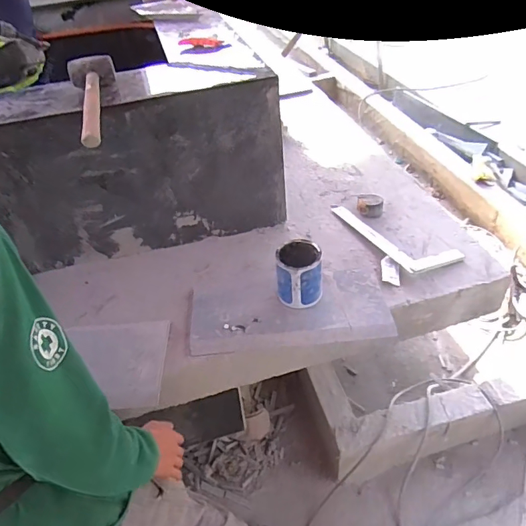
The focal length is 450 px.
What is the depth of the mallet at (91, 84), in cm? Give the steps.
Edge pixels: (80, 58), (97, 148)
Real span across the line of sight: about 19.5 cm
Span in pixels = sqrt((97 - 80)^2 + (148 - 58)^2) = 92 px
Depth = focal length * real span / span in pixels = 450 * 19.5 / 92 = 95.4 cm
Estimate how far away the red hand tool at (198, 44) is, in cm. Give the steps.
Edge pixels: (178, 43), (223, 43)
Real span across the line of sight: about 12.9 cm
Span in pixels = 223 - 178 = 45 px
Depth = focal length * real span / span in pixels = 450 * 12.9 / 45 = 129.0 cm
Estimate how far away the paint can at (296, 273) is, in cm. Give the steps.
Edge pixels: (299, 238), (299, 309)
Real span across the line of sight: about 15.7 cm
Span in pixels = 309 - 238 = 71 px
Depth = focal length * real span / span in pixels = 450 * 15.7 / 71 = 99.5 cm
